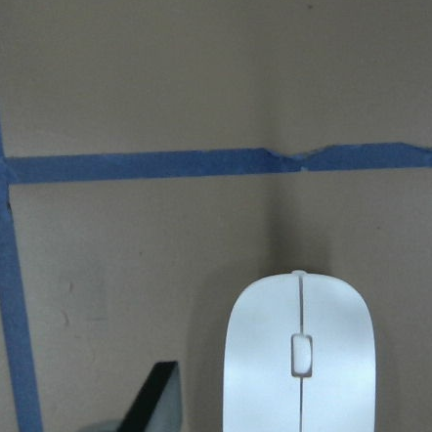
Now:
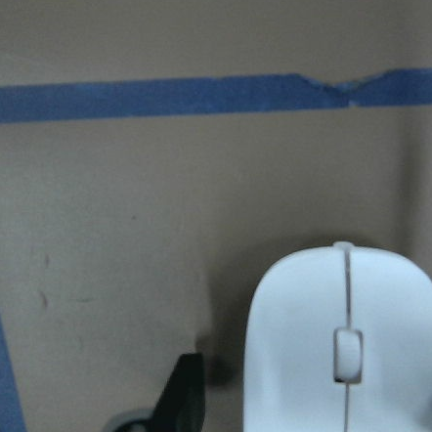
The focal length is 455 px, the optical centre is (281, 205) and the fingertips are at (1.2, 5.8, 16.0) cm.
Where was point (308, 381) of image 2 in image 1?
[272, 376]
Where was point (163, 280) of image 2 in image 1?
[161, 302]
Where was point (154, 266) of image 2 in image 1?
[155, 291]
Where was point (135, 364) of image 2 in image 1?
[136, 371]
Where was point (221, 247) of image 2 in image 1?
[207, 276]
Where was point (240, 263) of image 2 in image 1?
[222, 288]
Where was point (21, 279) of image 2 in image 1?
[49, 302]
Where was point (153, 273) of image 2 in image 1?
[154, 297]
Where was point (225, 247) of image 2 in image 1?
[210, 276]
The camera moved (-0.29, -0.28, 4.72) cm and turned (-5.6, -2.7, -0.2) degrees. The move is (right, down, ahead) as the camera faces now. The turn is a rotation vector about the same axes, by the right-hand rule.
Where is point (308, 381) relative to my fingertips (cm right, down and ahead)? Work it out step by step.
Same point in image 1: (272, 376)
Lens distortion: small
Without the rotation = (272, 376) rotated by (5.6, 2.7, 0.2) degrees = (293, 327)
Shift in y = 327 - 381 = -54 px
Pixels from centre = 327 - 205 = 122 px
Depth = (focal length * move down - pixels from centre * move ahead) / shift = (455 * (-0.28) - 122 * 4.72) / (-54) = (-127.4 - 575.84) / (-54) = -703.24 / (-54) = 13.0 cm
Right of the camera = (x - centre x) * depth / focal length = (308 - 281) * 13.0 / 455 = 0.8 cm
Down from the camera = (y - centre y) * depth / focal length = (381 - 205) * 13.0 / 455 = 5.0 cm
From the fingertips = (right, down, depth) - fingertips = (0.8, 5.0, 13.0) - (1.2, 5.8, 16.0) = (-0.4, -0.8, -3.0) cm
Would the fingertips close on that exact spot? maybe
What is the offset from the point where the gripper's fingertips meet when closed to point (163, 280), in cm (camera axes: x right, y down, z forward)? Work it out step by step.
Same point in image 1: (161, 302)
Lens distortion: small
Without the rotation = (161, 302) rotated by (5.6, 2.7, 0.2) degrees = (185, 255)
Shift in y = 255 - 280 = -25 px
Pixels from centre = 255 - 205 = 50 px
Depth = (focal length * move down - pixels from centre * move ahead) / shift = (455 * (-0.28) - 50 * 4.72) / (-25) = (-127.4 - 236) / (-25) = -363.4 / (-25) = 14.5 cm
Right of the camera = (x - centre x) * depth / focal length = (163 - 281) * 14.5 / 455 = -3.8 cm
Down from the camera = (y - centre y) * depth / focal length = (280 - 205) * 14.5 / 455 = 2.4 cm
From the fingertips = (right, down, depth) - fingertips = (-3.8, 2.4, 14.5) - (1.2, 5.8, 16.0) = (-5.0, -3.4, -1.5) cm
Would the fingertips close on that exact spot? no
